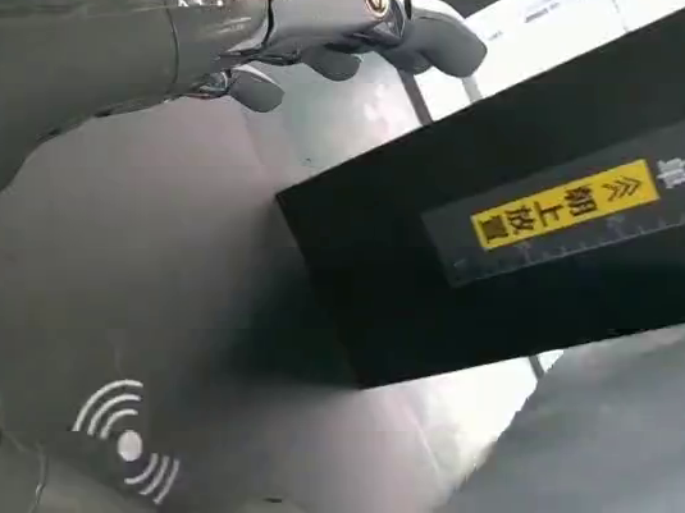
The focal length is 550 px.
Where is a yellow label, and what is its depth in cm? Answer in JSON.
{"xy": [616, 189], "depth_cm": 26.8}
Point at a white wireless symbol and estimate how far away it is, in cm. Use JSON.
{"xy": [114, 401], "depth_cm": 22.2}
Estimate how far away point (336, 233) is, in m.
0.346
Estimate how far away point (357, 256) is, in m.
0.343
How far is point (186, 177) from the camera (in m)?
0.302
